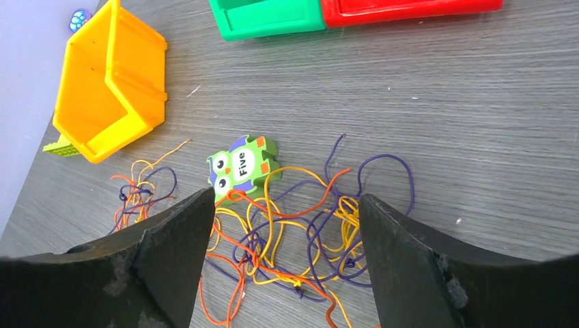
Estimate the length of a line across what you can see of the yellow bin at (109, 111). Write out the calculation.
Actual size ≈ 17.8 cm
Edges: (62, 134), (160, 35)
Size in the image = √((160 - 62)² + (134 - 35)²) = 139 px
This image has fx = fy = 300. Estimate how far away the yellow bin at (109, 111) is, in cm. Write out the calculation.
Depth = focal length · actual size / size in the image = 300 · 17.8 / 139 = 38.4 cm
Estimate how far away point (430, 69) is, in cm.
21.4
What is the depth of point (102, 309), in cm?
6.4
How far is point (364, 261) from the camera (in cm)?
20.2
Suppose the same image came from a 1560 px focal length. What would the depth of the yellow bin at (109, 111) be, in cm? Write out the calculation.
Depth = focal length · actual size / size in the image = 1560 · 17.8 / 139 = 199.8 cm
